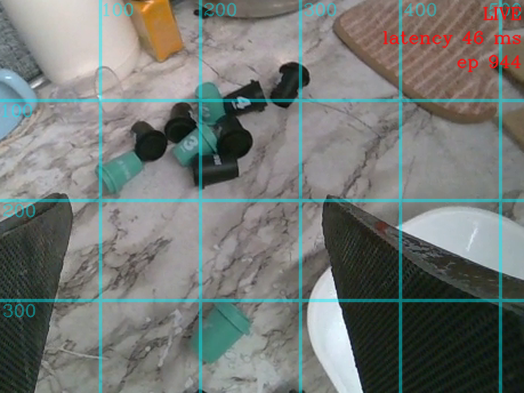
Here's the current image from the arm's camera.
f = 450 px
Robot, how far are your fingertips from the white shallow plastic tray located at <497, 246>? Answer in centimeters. Around 27.0 centimeters
